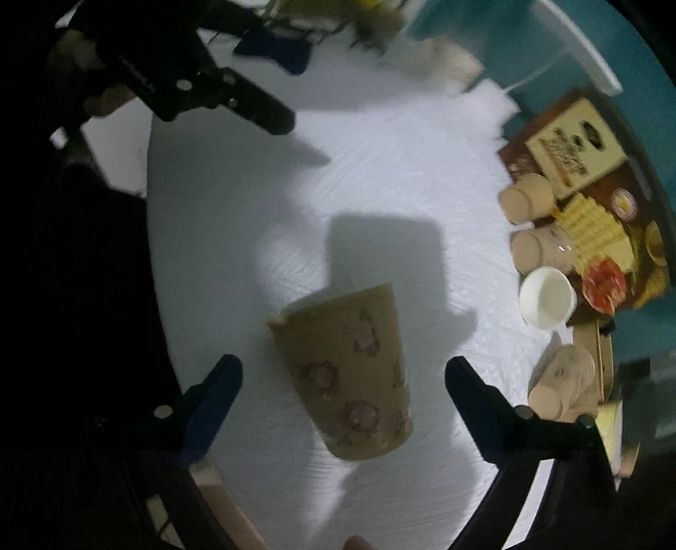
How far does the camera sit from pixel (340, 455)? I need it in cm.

Its depth is about 11.9 cm.

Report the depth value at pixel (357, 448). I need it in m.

Pixel (357, 448) sits about 0.113 m away.

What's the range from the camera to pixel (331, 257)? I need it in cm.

19.0 cm.

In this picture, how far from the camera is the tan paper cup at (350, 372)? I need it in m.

0.108 m from the camera.

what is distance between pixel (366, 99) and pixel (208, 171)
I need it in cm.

About 22.0 cm, straight-line.

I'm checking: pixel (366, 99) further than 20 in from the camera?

no

